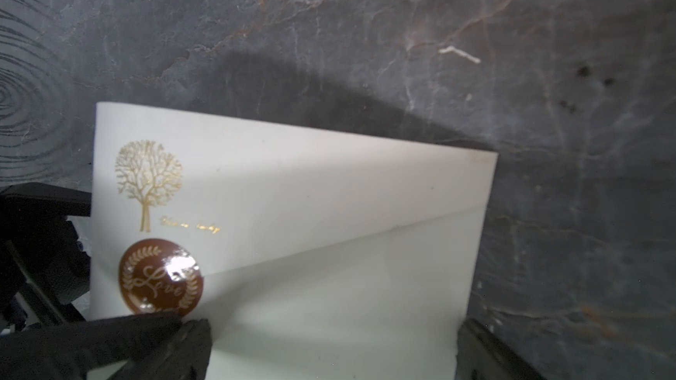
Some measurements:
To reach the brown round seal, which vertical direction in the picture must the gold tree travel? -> Down.
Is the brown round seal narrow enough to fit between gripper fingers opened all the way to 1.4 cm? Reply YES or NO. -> NO.
